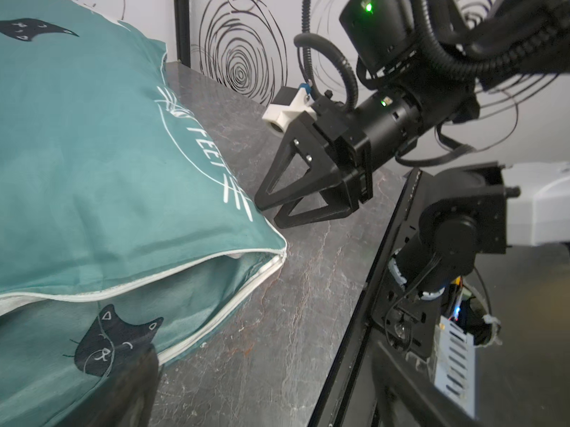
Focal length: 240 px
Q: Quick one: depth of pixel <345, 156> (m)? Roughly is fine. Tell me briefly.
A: Relative to the camera, pixel <345, 156> sits at a depth of 0.21m.
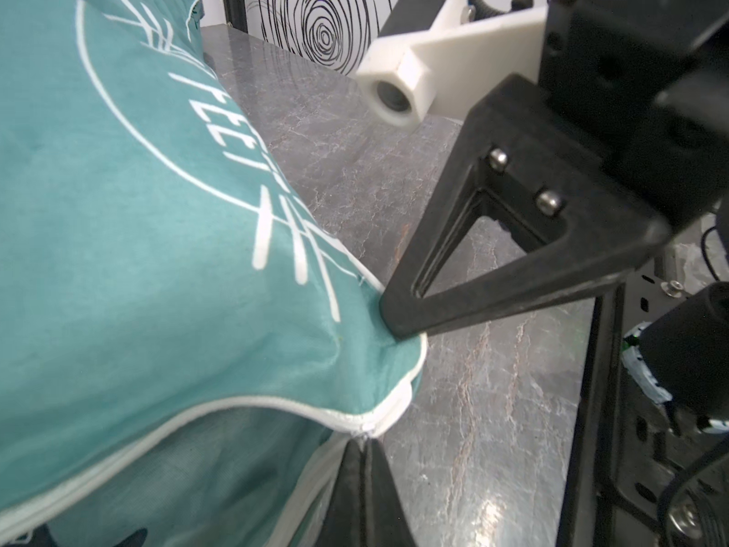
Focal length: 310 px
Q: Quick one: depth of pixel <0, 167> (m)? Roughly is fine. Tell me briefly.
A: Relative to the camera, pixel <0, 167> sits at a depth of 0.07m.
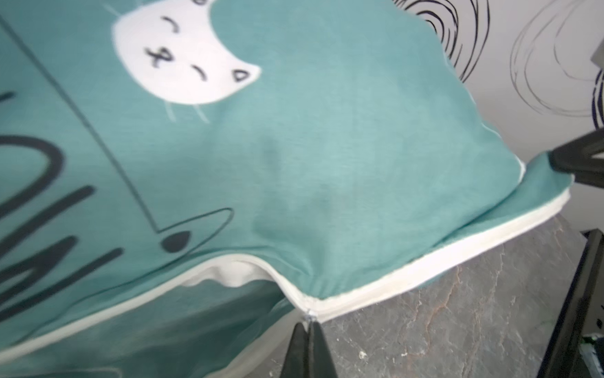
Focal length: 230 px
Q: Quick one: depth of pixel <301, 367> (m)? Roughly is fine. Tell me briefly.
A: Relative to the camera, pixel <301, 367> sits at a depth of 0.07m.
